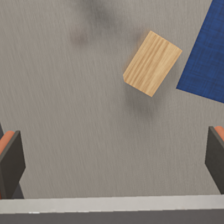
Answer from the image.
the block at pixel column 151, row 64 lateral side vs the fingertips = right
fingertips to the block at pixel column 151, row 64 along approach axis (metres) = 0.128
